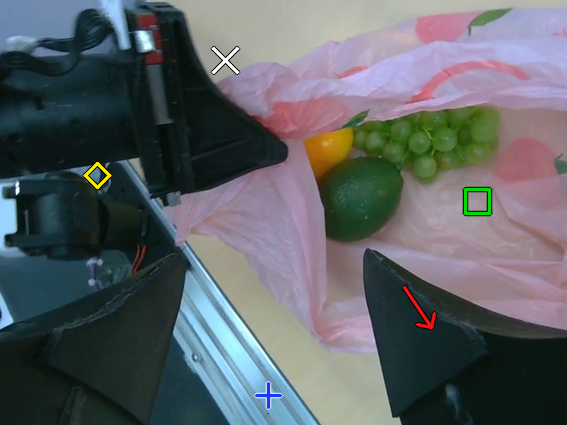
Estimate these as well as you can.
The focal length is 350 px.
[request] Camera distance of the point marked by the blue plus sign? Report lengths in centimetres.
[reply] 36.9
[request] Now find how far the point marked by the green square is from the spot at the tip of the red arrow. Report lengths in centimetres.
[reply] 26.3
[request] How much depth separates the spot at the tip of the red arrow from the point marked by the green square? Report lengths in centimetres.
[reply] 22.3
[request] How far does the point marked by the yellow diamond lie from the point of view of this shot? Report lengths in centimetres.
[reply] 50.5
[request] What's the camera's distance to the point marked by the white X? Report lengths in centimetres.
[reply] 42.8
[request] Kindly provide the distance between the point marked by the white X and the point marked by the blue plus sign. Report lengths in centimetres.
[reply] 39.0
